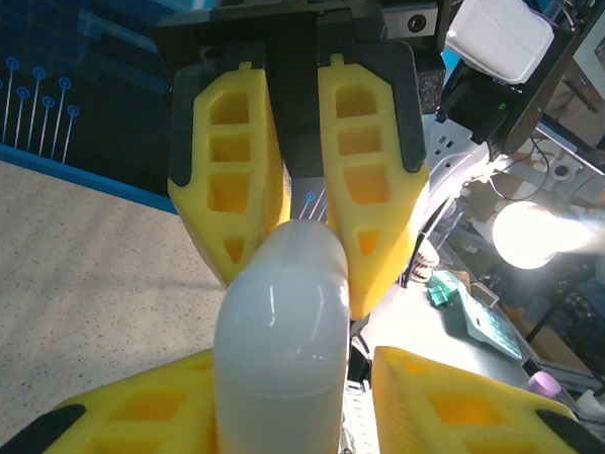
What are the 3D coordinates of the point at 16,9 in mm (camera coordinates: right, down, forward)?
(-409, -311, 556)

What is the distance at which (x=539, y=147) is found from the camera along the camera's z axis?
0.75 m

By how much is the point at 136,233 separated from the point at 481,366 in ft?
1.98

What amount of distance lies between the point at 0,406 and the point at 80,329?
0.10 m

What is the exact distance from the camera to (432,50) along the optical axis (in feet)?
0.43

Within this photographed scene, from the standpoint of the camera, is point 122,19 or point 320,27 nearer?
point 320,27

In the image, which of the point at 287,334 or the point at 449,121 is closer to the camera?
the point at 287,334

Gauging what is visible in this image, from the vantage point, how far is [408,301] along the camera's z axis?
754mm

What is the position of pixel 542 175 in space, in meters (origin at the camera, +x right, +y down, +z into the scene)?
(0.468, -0.100, 0.757)

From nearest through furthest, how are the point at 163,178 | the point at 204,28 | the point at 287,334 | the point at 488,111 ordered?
1. the point at 287,334
2. the point at 204,28
3. the point at 488,111
4. the point at 163,178

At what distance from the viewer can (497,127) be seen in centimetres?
39.0

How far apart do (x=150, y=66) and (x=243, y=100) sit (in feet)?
1.93

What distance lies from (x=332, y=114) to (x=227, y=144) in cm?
2.9

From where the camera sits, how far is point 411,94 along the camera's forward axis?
100mm

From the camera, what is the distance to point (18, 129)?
0.64m

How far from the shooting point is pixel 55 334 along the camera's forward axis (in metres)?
0.39

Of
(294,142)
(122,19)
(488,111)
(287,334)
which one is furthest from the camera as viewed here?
(122,19)

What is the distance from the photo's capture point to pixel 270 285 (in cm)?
6.2

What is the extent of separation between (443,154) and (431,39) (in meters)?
0.30

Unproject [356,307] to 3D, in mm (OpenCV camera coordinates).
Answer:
(13, 19, 92)

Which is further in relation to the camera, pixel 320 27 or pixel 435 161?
pixel 435 161

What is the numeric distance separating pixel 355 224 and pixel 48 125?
714mm

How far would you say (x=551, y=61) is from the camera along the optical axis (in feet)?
1.17
